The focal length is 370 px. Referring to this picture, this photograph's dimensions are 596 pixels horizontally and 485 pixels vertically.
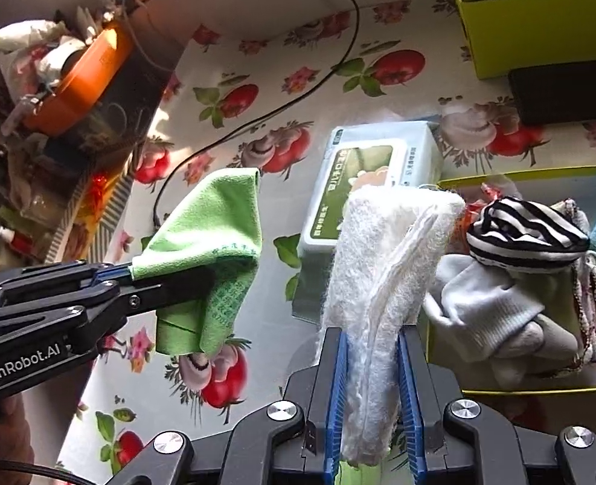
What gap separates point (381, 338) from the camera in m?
0.113

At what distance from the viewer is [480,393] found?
7.36 inches

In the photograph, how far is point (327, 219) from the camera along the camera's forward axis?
0.848 ft

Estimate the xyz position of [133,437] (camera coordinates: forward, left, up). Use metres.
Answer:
(0.371, 0.208, -0.227)

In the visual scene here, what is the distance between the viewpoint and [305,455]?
7.1cm

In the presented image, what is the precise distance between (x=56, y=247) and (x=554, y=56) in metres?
0.896

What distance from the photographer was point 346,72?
435 millimetres

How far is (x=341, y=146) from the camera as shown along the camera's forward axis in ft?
0.949

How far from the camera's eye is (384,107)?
0.372 metres

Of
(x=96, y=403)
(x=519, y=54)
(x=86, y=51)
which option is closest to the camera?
(x=519, y=54)

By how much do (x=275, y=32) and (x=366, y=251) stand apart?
564mm

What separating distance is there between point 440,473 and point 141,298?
12.9 centimetres

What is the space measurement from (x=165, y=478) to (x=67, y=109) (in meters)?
0.699

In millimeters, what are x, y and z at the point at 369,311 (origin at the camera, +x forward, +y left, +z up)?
(115, -23, -22)

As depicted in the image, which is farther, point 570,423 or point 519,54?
point 519,54

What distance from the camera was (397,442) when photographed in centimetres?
23.1

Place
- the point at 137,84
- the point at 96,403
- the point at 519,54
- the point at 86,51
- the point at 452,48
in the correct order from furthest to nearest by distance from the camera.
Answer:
the point at 137,84, the point at 86,51, the point at 96,403, the point at 452,48, the point at 519,54

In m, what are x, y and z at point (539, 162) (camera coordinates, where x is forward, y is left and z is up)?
(0.257, -0.198, 0.068)

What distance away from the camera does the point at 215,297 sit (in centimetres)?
17.1

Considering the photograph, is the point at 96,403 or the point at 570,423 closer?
the point at 570,423

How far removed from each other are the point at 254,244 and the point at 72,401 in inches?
18.93

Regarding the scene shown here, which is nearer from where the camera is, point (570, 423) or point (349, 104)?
point (570, 423)
